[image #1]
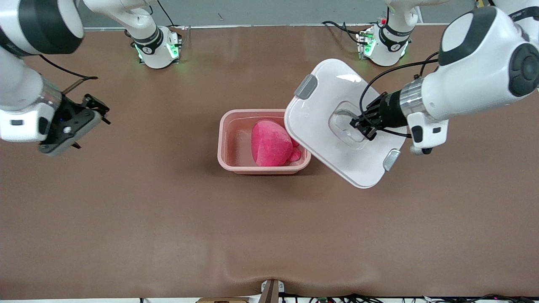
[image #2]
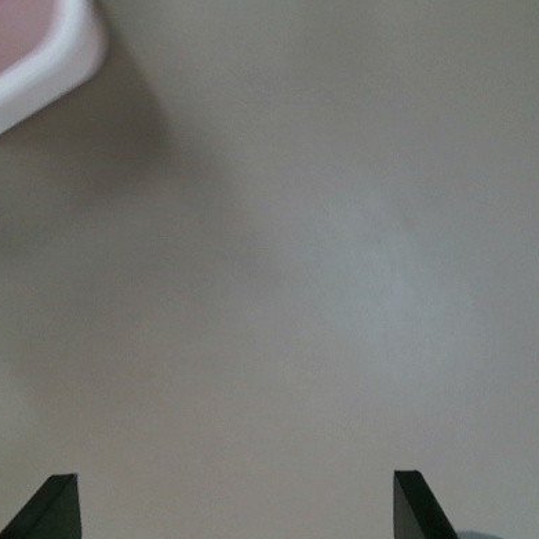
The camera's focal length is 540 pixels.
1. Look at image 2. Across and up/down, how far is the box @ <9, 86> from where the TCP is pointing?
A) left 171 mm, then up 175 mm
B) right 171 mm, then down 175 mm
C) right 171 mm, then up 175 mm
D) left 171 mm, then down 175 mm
A
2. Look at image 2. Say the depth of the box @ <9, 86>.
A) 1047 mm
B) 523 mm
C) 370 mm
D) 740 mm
C
